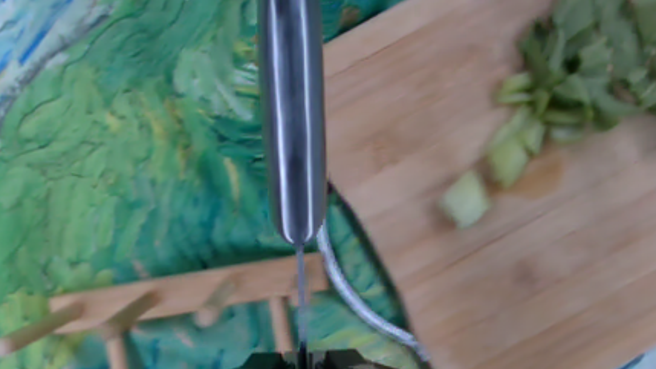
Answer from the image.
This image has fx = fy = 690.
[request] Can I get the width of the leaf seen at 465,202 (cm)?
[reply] approx. 2.6 centimeters
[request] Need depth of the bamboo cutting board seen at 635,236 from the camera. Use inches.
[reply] approx. 14.9 inches
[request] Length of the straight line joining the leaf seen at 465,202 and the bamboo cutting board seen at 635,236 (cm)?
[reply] approx. 9.4 centimeters
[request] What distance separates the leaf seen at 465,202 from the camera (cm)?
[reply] approx. 37.9 centimeters
